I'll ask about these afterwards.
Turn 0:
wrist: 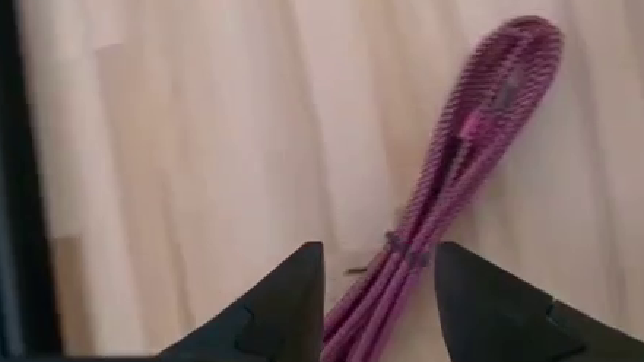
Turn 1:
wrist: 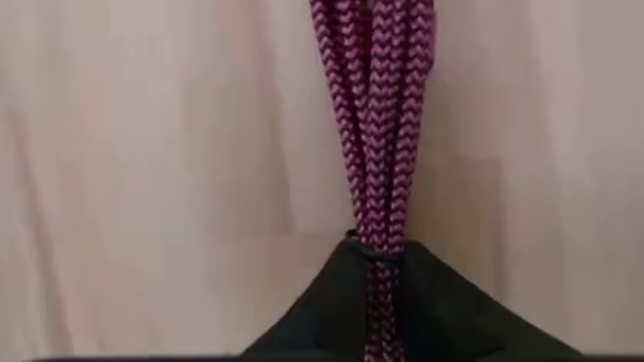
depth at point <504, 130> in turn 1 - 4.1 in
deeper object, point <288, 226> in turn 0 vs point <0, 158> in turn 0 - point <0, 158> in turn 0
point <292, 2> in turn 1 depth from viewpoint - 4.4 in
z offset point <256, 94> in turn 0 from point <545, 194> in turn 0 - 1.4 in
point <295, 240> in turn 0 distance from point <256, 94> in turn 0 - 2.3 in
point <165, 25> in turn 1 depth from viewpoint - 4.6 in
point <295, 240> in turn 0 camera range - 7.0 in
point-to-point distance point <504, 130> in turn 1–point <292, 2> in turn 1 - 2.2 in
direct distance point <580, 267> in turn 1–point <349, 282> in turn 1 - 2.2 in
